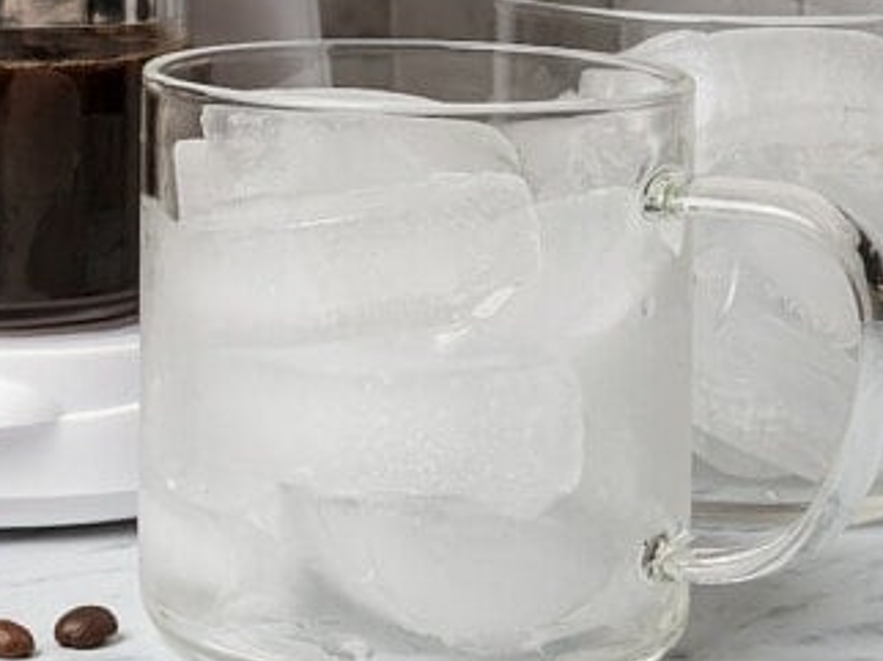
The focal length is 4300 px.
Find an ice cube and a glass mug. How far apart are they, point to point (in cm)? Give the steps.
Ice cube: at (346, 226), depth ≈ 67.6 cm
Glass mug: at (448, 368), depth ≈ 66.8 cm
Gap in the image plane ≈ 2.6 cm
Depth gap = 67.6 − 66.8 = 0.8 cm
Total distance = √(gap in the image plane² + depth gap²) = √(2.6² + 0.8²) = 2.7 cm
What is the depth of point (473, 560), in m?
0.67
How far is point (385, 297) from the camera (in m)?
0.67
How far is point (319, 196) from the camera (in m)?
0.68
